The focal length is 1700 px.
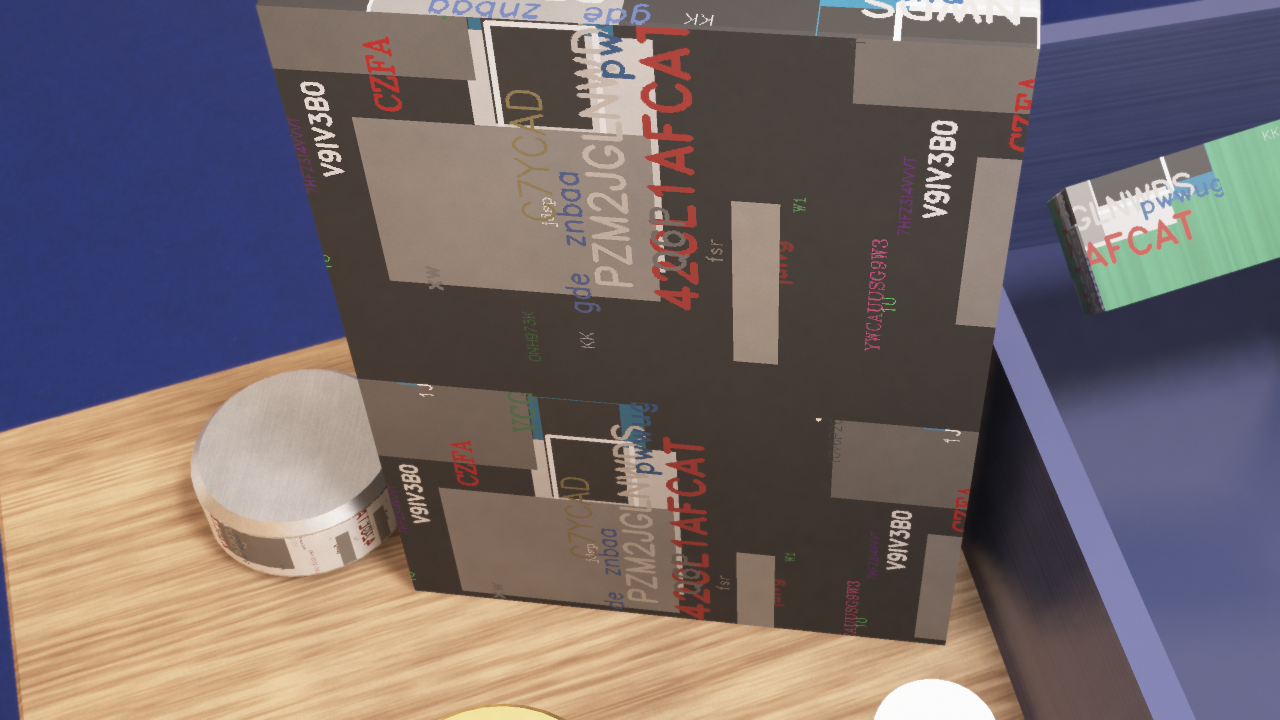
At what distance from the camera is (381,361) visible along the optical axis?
56.0 centimetres

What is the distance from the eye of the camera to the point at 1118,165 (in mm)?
739

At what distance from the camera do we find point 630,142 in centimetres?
47.0

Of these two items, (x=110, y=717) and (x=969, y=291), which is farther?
(x=110, y=717)

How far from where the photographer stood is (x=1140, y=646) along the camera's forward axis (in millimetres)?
497

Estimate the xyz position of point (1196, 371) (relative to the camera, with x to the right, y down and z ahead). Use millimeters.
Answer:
(235, 5, 715)

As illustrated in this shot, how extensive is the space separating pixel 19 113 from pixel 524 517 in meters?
1.956

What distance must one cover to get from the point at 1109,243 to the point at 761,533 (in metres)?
0.160

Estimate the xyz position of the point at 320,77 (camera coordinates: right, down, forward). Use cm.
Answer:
(-8.8, -7.8, 46.9)

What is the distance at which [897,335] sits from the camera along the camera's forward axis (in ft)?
1.681

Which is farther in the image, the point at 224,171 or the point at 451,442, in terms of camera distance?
the point at 224,171

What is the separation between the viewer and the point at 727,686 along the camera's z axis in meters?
0.631

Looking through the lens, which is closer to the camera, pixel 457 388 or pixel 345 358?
pixel 457 388

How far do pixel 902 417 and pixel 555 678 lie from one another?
0.594 ft

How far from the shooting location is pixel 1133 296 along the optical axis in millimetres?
597

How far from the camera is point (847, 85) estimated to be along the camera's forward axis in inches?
17.45

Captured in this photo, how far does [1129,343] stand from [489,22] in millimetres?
385
